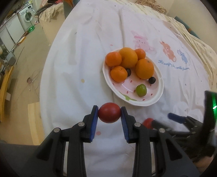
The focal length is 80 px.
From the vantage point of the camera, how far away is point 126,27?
338 millimetres

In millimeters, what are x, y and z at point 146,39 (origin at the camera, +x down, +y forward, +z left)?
(-242, 338, -188)

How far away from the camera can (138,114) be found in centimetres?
20.1

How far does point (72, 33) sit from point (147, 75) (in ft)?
0.955

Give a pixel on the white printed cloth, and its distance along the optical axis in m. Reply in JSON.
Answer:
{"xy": [76, 57], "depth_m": 0.198}

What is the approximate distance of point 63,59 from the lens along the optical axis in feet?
0.662

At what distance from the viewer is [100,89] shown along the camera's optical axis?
0.200 metres

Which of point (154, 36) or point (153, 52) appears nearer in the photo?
point (153, 52)

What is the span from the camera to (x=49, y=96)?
0.579 feet

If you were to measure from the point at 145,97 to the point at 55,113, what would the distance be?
232 mm

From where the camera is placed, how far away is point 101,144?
15.0cm

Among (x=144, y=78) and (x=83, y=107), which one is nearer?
(x=83, y=107)

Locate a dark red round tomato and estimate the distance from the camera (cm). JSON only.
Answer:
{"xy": [109, 112], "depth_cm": 10.0}

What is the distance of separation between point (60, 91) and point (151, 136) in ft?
0.616

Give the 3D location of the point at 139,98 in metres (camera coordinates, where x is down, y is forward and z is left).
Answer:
(0.030, 0.214, -0.083)

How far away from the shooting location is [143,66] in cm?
21.4

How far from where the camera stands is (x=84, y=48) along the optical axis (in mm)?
226

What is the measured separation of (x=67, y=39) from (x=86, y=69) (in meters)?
0.151
